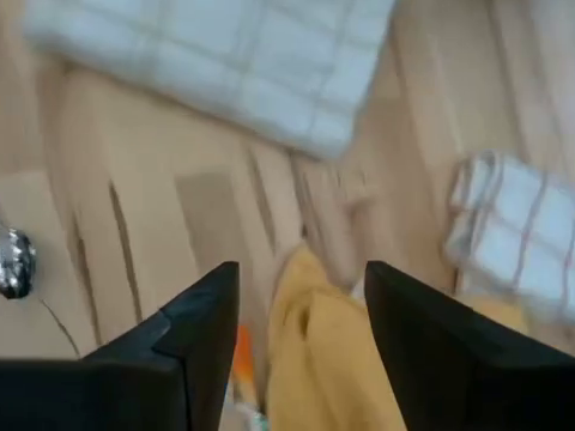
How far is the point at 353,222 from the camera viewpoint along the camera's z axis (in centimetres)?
35.0

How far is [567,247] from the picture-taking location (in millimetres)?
383

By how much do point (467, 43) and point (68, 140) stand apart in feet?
1.230

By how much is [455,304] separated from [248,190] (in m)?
0.253

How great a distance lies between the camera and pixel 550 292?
364mm

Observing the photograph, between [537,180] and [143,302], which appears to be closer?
[143,302]

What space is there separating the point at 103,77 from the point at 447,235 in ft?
1.081

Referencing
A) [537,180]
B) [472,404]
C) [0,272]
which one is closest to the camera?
[472,404]

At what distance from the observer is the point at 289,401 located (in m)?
0.301

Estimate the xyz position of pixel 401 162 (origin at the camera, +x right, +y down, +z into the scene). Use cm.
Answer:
(10.5, -4.9, 36.5)

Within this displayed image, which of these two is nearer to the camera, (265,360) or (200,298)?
(200,298)

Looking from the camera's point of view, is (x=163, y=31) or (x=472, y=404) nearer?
(x=472, y=404)

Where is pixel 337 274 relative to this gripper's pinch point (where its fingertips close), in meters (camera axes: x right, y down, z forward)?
(0.038, 0.033, 0.234)

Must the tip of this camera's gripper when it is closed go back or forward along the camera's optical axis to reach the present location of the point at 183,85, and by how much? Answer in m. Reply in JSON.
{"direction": "forward", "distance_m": 0.168}

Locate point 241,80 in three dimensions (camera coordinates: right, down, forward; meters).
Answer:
(-0.034, -0.099, 0.286)

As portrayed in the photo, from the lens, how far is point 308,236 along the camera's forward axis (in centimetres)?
33.7

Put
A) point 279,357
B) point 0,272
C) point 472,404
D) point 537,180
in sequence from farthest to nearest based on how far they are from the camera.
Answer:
point 537,180 → point 279,357 → point 0,272 → point 472,404

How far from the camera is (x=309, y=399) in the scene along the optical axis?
0.296 meters

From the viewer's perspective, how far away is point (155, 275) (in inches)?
11.79

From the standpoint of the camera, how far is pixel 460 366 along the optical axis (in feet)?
0.219

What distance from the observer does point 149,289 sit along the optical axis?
298mm

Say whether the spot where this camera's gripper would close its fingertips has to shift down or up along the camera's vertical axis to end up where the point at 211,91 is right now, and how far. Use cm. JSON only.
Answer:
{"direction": "up", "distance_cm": 10.8}

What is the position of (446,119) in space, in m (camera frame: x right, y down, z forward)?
(0.152, -0.093, 0.381)

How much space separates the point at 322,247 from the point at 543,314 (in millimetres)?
226

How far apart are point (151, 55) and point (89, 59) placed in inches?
1.77

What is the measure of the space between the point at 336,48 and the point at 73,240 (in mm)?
249

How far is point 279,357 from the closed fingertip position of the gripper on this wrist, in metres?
0.220
